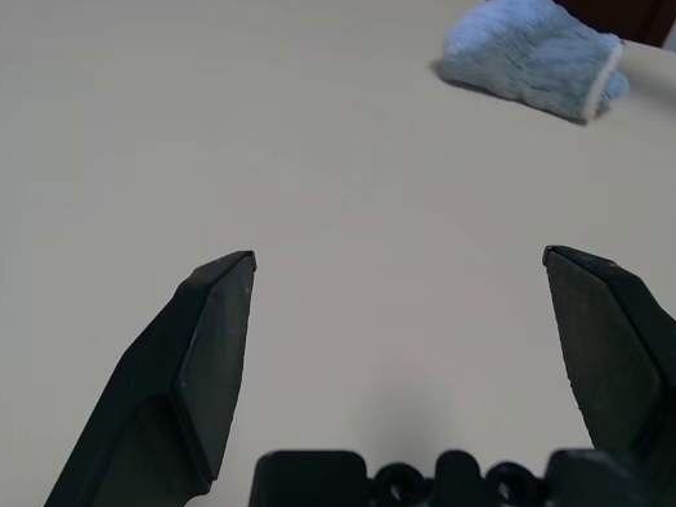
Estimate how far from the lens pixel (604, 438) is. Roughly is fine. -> 9 cm or so.
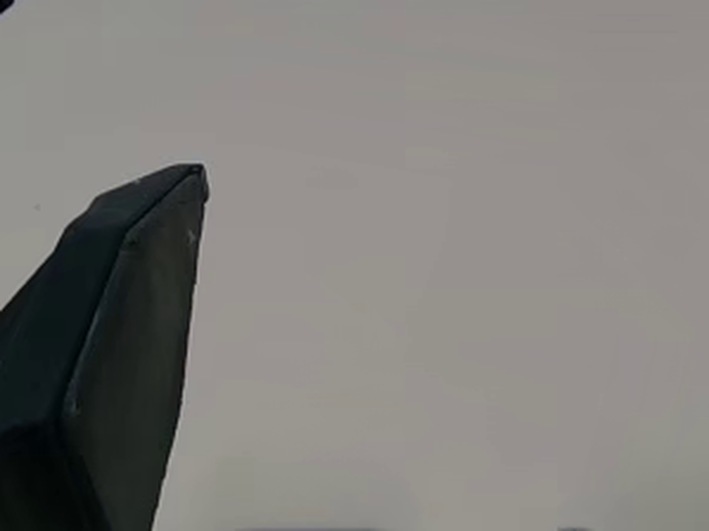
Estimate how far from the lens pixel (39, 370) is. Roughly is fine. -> 8 cm or so.
